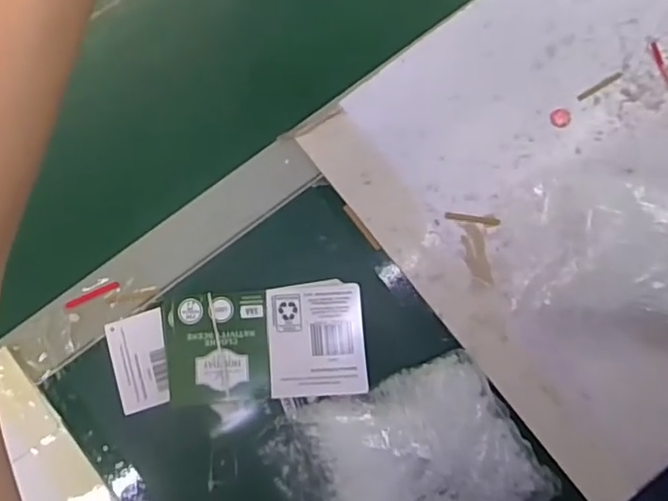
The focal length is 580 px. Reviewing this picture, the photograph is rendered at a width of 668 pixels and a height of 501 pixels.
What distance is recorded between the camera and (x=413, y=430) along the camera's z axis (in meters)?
0.374

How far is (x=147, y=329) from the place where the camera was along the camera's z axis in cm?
40.1

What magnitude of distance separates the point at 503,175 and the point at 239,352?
229 millimetres

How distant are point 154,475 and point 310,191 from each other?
8.75 inches

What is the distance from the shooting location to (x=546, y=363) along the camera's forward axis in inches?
16.64

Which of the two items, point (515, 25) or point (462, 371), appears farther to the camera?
point (515, 25)

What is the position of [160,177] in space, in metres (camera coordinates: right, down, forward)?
(-0.144, -0.061, 0.470)

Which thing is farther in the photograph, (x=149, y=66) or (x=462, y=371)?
(x=149, y=66)

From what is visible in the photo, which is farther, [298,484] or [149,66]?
[149,66]

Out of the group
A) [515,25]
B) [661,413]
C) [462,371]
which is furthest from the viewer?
[515,25]

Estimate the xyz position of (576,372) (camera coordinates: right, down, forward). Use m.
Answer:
(0.164, 0.082, 0.421)

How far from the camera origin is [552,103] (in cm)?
45.1

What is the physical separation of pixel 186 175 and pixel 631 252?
332mm

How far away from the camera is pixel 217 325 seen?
1.275 ft

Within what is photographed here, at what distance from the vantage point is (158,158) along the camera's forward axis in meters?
0.465

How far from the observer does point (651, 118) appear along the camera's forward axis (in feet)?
1.493

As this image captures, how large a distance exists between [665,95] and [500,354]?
9.25 inches

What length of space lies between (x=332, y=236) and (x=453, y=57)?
0.169 m

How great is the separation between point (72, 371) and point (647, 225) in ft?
1.304

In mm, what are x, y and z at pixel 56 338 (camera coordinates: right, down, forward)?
(-195, 61, 398)

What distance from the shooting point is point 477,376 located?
383mm

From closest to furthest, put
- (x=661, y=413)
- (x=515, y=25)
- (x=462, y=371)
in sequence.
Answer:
(x=462, y=371), (x=661, y=413), (x=515, y=25)

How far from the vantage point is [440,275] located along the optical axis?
16.74 inches
